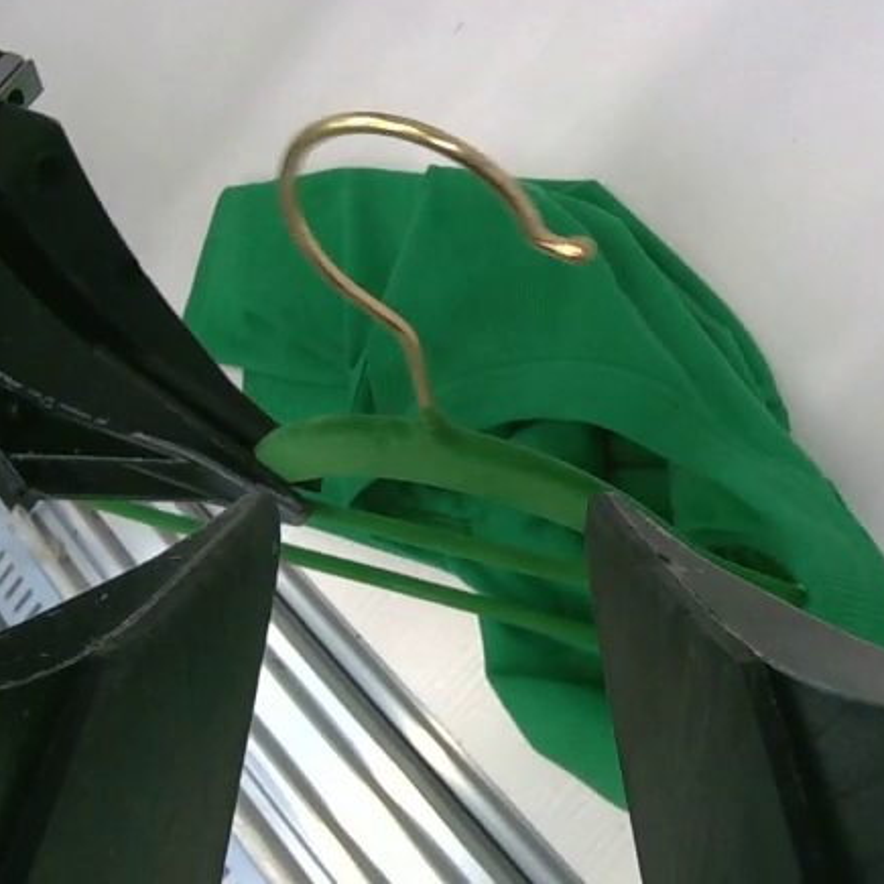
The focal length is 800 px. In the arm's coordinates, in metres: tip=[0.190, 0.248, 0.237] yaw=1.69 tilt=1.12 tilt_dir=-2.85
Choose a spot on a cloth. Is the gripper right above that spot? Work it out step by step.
Cloth: pixel (710, 446)
Spot straight below the gripper: (601, 553)
Error right in the image ~ 0.050 m
Error up in the image ~ 0.034 m
Image right, in the arm's axes = (cos(yaw), sin(yaw)) = (cos(1.69), sin(1.69)) = (-0.119, 0.993)
Image up, in the arm's axes = (-sin(yaw), cos(yaw)) = (-0.993, -0.119)
Move = error right * image right + error up * image up = 0.050 * (-0.119, 0.993) + 0.034 * (-0.993, -0.119) = (-0.040, 0.046) m
Goal = tip + move = (0.190, 0.248) + (-0.040, 0.046) = (0.150, 0.294) m
Distance to move = sqrt((-0.040)**2 + 0.046**2) = 0.061 m
Lined up (within 0.02 m)? 0.061 >= 0.02, so no
